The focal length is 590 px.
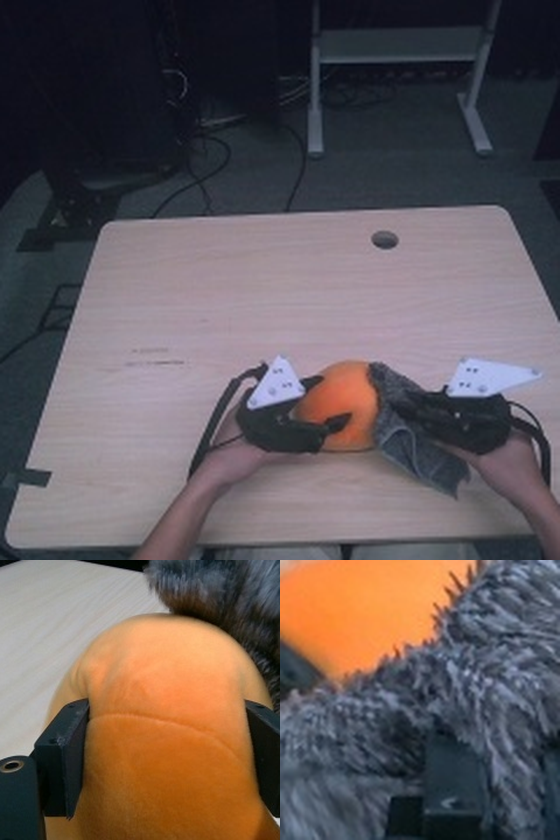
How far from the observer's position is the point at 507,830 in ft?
0.273

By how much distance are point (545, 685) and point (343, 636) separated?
0.059 metres

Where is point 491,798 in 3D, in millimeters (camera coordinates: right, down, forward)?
(10, 14, 85)

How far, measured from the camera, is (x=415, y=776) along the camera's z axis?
95mm

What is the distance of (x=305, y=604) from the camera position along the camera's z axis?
0.149 meters

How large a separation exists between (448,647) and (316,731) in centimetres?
2.6

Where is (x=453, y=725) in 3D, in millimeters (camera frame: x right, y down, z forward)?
(5, 4, 92)

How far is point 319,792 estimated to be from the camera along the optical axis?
0.302 feet

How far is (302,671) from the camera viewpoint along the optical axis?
0.129 m

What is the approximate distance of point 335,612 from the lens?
0.141m

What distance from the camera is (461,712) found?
91mm

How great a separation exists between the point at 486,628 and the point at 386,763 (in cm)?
2.8

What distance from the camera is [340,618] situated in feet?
0.457

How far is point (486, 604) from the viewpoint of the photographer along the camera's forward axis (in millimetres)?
98

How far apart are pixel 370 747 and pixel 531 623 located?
3.3 centimetres

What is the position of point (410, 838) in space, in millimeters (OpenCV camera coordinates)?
(-1, 17, 70)

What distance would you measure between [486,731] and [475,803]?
17 millimetres
